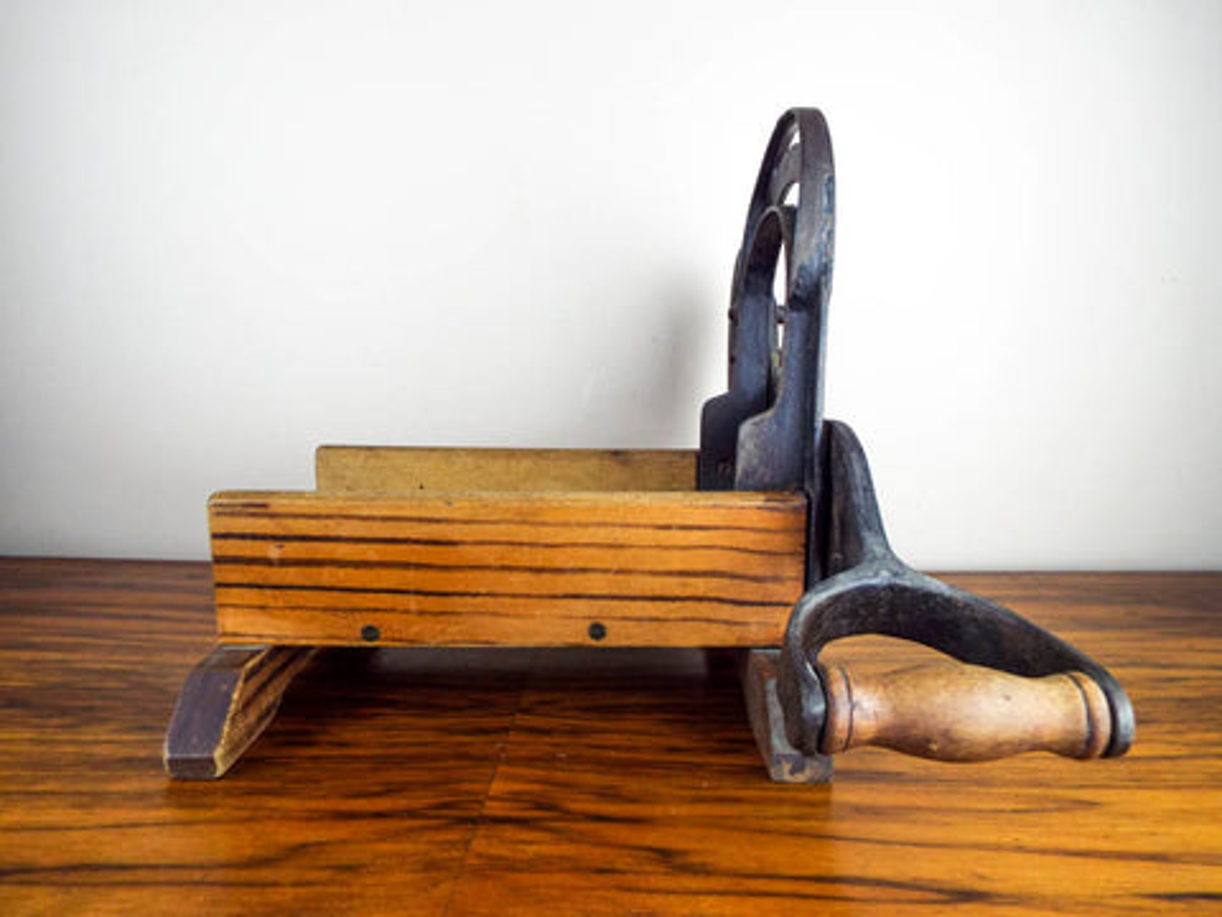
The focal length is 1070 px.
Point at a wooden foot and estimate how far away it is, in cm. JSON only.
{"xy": [227, 706], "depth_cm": 45.0}
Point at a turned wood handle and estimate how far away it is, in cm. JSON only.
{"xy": [963, 711], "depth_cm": 34.4}
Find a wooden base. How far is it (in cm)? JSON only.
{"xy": [482, 574], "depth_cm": 47.0}
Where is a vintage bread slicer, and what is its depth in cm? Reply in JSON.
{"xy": [647, 554], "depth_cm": 46.8}
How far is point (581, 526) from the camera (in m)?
0.465
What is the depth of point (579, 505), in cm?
46.3
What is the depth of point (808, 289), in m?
0.457
